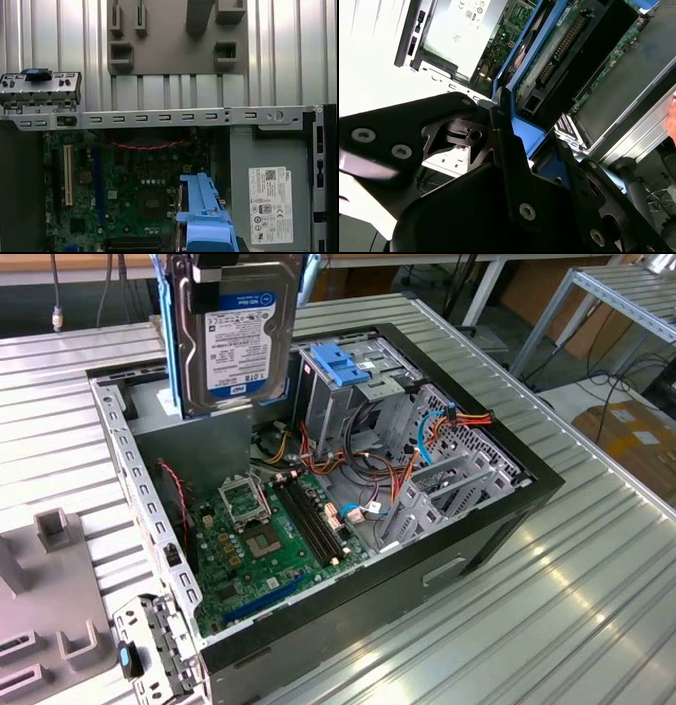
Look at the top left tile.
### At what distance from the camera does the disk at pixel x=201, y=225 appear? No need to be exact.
0.13 metres

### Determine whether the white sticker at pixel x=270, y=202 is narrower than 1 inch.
no

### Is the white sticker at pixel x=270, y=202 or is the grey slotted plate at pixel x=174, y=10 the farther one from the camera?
the grey slotted plate

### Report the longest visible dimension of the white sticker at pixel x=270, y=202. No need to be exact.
0.08 metres

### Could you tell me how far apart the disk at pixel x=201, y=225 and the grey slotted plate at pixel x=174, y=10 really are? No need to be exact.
0.40 metres

